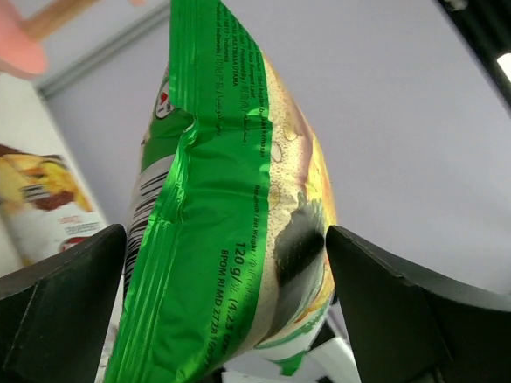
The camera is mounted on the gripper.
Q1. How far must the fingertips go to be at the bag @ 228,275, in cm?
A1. about 4.3 cm

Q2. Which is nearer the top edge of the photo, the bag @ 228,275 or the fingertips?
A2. the fingertips

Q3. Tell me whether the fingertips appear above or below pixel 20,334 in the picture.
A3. above

